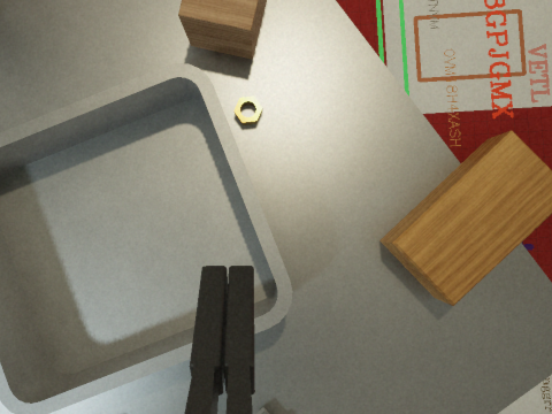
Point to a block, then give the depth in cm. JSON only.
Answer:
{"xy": [476, 216], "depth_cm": 24.4}

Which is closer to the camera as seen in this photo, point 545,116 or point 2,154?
point 2,154

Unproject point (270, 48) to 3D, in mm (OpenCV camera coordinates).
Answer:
(-4, -104, 272)

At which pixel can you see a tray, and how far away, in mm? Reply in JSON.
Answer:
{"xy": [101, 237], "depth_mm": 262}

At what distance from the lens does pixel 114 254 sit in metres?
0.262

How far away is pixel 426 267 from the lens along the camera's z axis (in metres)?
0.242

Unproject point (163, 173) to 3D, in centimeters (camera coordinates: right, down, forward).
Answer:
(-7.3, -2.2, 26.5)

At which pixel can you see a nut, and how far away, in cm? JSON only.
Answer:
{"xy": [246, 102], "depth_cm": 26.5}

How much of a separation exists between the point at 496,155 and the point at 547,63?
0.086 m

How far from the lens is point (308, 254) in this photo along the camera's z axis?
0.269 meters

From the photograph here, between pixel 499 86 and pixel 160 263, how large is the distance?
24.7cm

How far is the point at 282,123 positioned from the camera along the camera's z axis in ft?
0.889

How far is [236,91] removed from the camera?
27.1 centimetres

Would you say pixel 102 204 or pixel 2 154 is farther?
pixel 102 204

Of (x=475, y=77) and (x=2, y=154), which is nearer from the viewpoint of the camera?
(x=2, y=154)

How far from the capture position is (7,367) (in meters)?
0.220

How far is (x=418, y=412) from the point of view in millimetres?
268

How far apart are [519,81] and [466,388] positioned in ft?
0.652

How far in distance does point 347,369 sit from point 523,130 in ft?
0.623

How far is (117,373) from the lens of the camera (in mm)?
218
